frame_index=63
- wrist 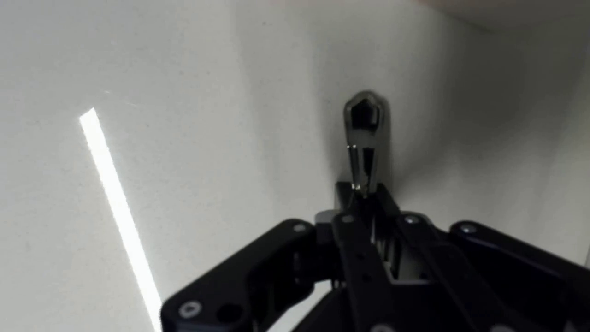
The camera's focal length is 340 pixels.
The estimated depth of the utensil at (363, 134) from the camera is 15.5 cm.
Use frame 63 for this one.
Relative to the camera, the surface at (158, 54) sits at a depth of 15.2 cm.
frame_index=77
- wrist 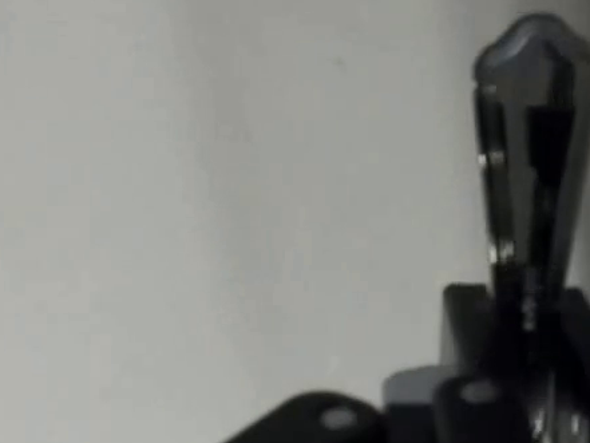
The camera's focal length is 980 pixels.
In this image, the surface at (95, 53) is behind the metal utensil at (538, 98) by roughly 6.3 cm.
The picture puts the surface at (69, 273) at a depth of 22.7 cm.
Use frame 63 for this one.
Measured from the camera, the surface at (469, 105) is 16.4 cm away.
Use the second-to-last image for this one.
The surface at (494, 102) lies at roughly 16.4 cm from the camera.
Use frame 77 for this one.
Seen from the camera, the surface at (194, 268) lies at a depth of 23.0 cm.
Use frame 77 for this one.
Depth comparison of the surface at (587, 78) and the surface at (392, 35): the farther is the surface at (392, 35).
